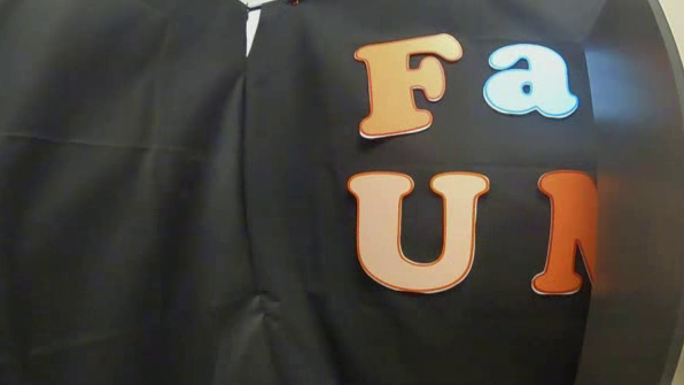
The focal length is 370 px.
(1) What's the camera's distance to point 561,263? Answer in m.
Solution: I'd say 0.681 m.
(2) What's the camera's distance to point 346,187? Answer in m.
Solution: I'd say 0.925 m.
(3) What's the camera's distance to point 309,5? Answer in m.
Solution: I'd say 1.030 m.
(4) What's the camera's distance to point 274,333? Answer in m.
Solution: I'd say 0.874 m.
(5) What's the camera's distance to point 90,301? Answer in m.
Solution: I'd say 0.495 m.
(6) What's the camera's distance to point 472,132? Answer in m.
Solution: I'd say 0.825 m.
